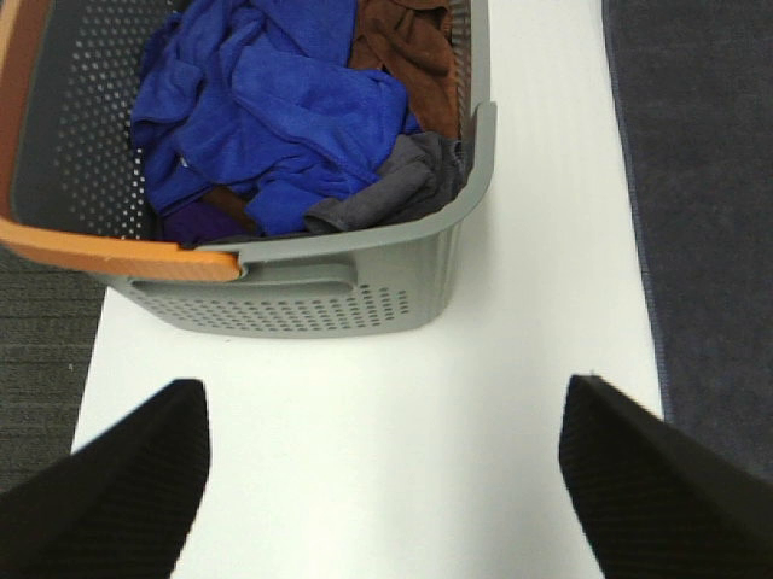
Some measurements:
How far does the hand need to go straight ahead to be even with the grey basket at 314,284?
The along-axis distance from the fingertips to the grey basket at 314,284 works out to 196 mm.
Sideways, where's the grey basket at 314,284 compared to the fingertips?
Compared with the fingertips, the grey basket at 314,284 sits off to the side by 35 mm to the left.
